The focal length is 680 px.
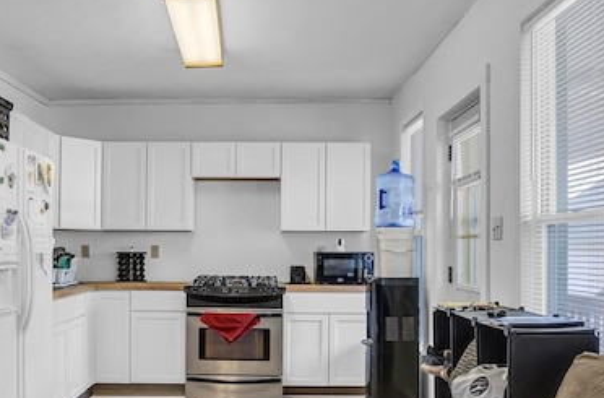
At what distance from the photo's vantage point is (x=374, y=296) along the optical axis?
4.88 m

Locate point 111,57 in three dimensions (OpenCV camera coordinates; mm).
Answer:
(-1333, -983, 4765)

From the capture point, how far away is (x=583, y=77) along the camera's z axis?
2621 millimetres

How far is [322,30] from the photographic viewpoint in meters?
4.23

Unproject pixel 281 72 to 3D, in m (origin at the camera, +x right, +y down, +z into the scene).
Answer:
(-0.16, -0.96, 5.23)

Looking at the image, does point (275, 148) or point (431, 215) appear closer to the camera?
point (431, 215)

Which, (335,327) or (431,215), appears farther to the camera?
(335,327)

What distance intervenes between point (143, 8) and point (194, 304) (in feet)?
8.17

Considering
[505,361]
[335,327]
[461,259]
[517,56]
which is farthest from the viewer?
[335,327]

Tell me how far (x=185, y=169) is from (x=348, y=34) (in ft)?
7.12

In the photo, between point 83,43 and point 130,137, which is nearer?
point 83,43

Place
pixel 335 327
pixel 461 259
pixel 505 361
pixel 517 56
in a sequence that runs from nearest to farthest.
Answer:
1. pixel 505 361
2. pixel 517 56
3. pixel 461 259
4. pixel 335 327

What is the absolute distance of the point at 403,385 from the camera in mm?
4817

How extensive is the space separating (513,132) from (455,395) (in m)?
1.32

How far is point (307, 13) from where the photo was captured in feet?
12.9

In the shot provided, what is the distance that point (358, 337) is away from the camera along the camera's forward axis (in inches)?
219

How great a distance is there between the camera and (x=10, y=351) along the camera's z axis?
123 inches

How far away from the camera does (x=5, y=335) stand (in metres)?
3.07

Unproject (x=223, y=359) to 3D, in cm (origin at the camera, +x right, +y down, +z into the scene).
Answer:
(-63, 128, 537)

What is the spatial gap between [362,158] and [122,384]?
2.77m

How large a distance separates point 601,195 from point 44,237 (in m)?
2.67

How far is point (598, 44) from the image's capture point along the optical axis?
8.22ft

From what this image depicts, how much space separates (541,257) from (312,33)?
2086 millimetres
